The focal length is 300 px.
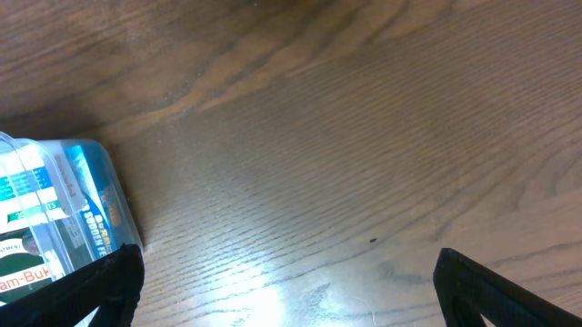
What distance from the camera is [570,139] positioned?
253 millimetres

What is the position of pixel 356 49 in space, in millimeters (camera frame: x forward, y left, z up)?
(237, -54, 91)

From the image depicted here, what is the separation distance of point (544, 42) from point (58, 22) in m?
0.389

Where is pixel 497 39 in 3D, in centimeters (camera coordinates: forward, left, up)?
(24.0, -17.2, 10.1)

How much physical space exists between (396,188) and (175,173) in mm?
188

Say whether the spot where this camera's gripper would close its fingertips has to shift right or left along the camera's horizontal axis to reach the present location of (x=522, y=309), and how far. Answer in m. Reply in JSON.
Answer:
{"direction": "right", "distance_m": 0.049}

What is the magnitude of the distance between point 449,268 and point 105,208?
0.221m

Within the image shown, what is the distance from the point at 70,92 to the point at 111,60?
0.042 m

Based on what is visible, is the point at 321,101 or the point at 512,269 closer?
the point at 321,101

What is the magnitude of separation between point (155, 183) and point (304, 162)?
0.126m

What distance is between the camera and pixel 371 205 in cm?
25.5

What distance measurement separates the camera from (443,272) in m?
0.091

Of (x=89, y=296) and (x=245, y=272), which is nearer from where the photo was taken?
(x=89, y=296)

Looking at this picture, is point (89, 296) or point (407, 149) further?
point (407, 149)

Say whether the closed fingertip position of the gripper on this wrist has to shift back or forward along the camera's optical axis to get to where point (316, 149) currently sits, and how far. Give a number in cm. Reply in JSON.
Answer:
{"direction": "forward", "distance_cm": 15.2}

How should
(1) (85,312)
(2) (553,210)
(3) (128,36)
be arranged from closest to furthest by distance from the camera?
(1) (85,312)
(3) (128,36)
(2) (553,210)

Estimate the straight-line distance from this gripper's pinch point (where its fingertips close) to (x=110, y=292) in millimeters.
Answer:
50

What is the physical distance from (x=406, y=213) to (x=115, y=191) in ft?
0.793

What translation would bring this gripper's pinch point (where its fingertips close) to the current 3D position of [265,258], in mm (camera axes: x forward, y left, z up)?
(163, 19, -49)

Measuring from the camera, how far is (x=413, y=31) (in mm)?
236

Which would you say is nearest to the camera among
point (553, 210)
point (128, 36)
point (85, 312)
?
point (85, 312)

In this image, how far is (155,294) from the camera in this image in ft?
0.848

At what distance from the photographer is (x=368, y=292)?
0.266m

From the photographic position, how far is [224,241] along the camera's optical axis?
10.01 inches

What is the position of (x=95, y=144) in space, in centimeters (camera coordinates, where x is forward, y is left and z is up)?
(22.3, 14.7, 1.3)

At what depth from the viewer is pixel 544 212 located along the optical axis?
26.1 cm

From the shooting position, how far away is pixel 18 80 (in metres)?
0.230
